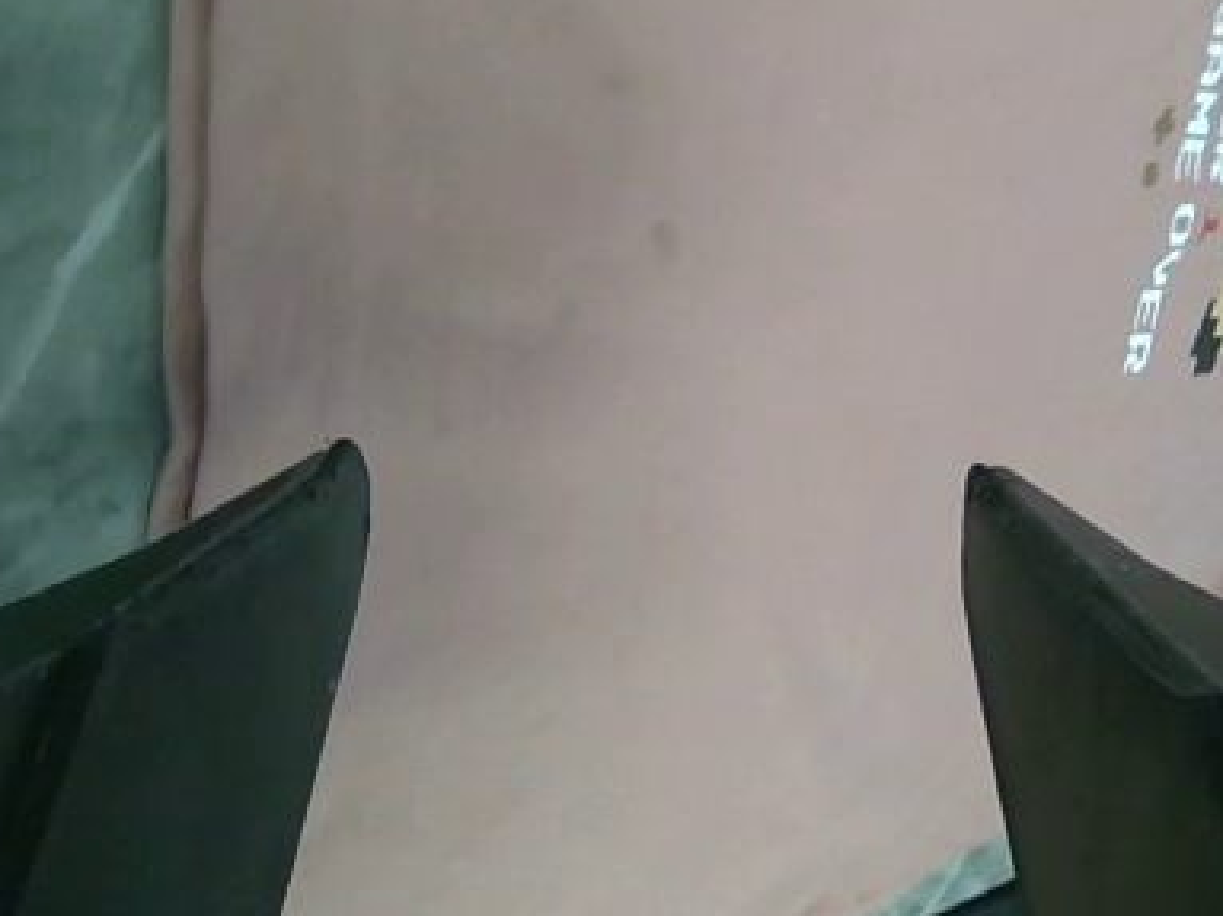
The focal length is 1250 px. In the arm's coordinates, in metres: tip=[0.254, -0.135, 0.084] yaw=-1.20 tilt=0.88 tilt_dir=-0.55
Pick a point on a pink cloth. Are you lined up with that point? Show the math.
Pink cloth: at (812, 39)
Spot straight below the gripper: (356, 315)
Error right in the image ≈ 0.101 m
Error up in the image ≈ 0.033 m
Image right, in the arm's axes = (cos(yaw), sin(yaw)) = (cos(-1.20), sin(-1.20)) = (0.362, -0.932)
Image up, in the arm's axes = (-sin(yaw), cos(yaw)) = (0.932, 0.362)
Move = error right × image right + error up × image up = 0.101 × (0.362, -0.932) + 0.033 × (0.932, 0.362) = (0.067, -0.082) m
Goal = tip + move = (0.254, -0.135) + (0.067, -0.082) = (0.321, -0.217) m
Length of the move = √(0.067² + (-0.082)²) = 0.106 m
Lined up (within 0.02 m)? 0.106 ≥ 0.02, so no
